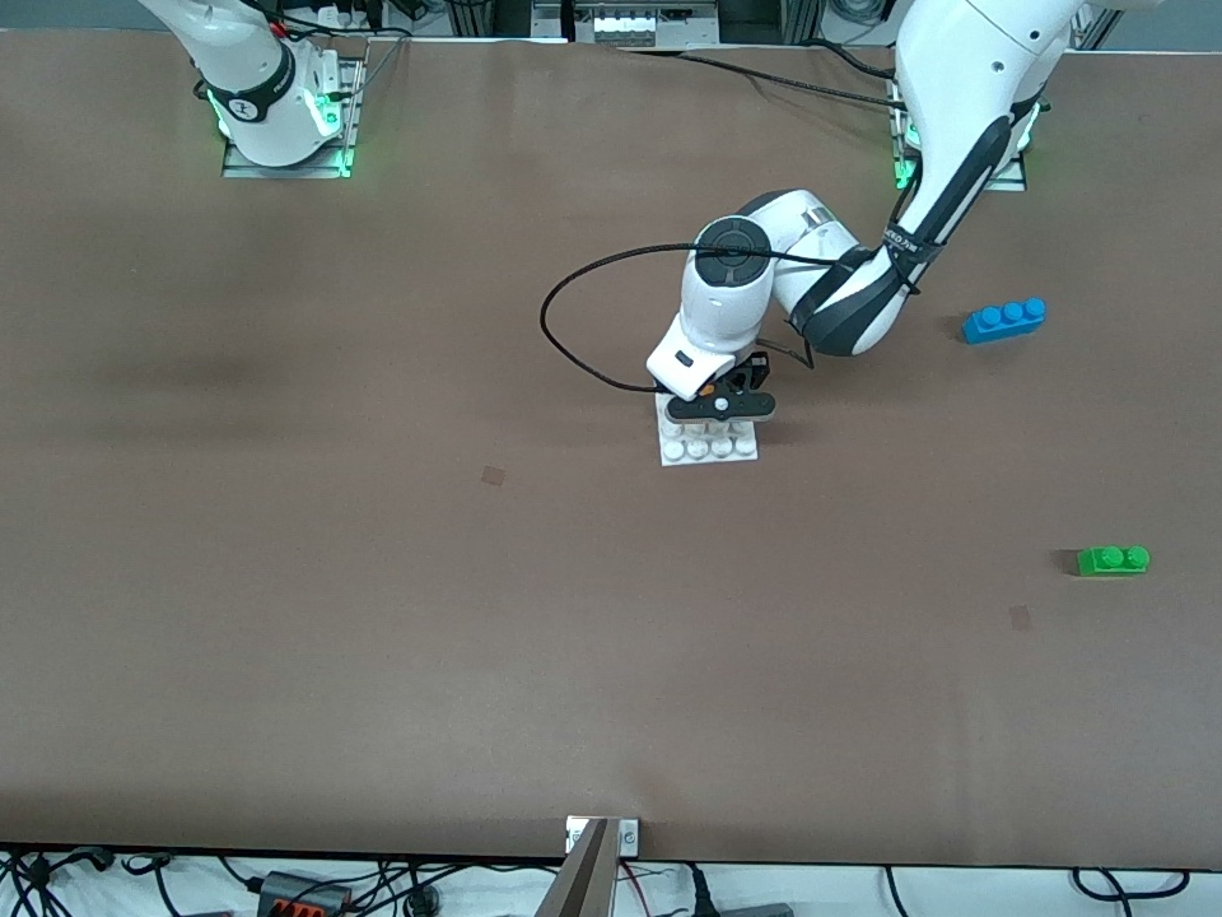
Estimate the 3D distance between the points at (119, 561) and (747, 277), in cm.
87.8
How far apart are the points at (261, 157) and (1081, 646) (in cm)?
133.4
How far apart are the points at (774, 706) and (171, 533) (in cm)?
80.4
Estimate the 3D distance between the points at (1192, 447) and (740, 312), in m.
0.750
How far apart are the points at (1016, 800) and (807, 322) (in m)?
0.630
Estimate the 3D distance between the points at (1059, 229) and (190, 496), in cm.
128.8
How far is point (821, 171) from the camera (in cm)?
126.5
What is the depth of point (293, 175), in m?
1.271
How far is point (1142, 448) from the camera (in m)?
1.121
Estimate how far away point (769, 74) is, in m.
1.325
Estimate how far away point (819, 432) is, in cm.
113.0
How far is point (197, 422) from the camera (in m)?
1.135
